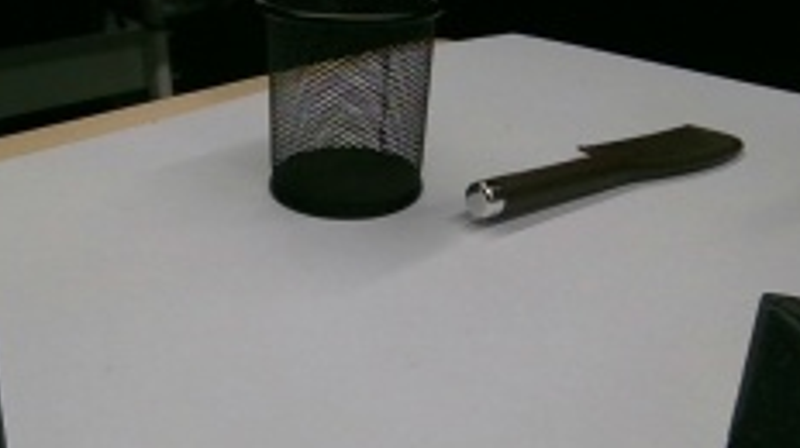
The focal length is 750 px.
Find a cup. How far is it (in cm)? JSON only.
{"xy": [353, 25], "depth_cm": 32.7}
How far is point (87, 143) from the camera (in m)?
0.471
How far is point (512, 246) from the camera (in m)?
0.359
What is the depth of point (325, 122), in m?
0.358
